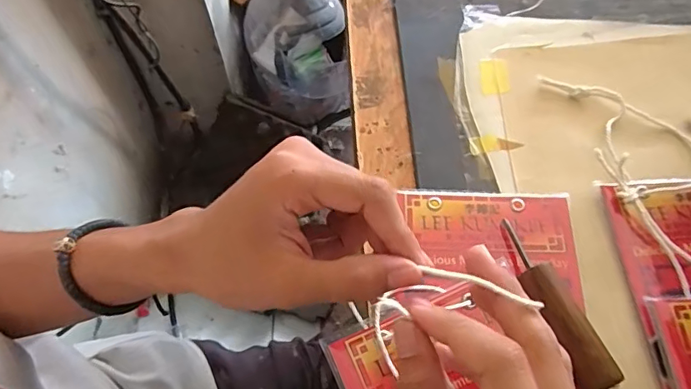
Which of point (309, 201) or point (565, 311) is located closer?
point (309, 201)

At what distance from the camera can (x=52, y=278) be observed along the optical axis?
12.74 inches

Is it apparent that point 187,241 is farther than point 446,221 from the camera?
No

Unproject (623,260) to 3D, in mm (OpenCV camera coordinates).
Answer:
(160, 38, 288)

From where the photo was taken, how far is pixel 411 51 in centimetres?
35.9

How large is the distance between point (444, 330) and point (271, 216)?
86 mm

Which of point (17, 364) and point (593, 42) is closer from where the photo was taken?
point (17, 364)

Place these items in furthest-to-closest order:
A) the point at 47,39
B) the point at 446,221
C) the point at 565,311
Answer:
the point at 47,39, the point at 446,221, the point at 565,311

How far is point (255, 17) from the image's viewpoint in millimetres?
1197

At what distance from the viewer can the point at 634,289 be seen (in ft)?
0.921

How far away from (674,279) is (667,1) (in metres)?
0.235

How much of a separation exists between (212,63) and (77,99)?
0.295 metres

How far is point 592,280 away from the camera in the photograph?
28.3cm

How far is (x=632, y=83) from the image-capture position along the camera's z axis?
347 mm

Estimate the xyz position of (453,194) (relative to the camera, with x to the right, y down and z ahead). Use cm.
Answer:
(6.6, 0.0, 30.5)

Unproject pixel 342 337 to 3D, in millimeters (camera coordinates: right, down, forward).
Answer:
(-1, 74, 266)

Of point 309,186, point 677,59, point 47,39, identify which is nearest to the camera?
point 309,186

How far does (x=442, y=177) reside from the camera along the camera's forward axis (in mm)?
314

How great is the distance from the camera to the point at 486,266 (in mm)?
221

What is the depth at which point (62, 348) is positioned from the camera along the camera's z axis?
16.72 inches

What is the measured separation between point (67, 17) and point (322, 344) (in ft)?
2.664

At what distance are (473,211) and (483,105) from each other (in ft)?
0.263

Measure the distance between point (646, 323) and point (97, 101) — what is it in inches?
37.71
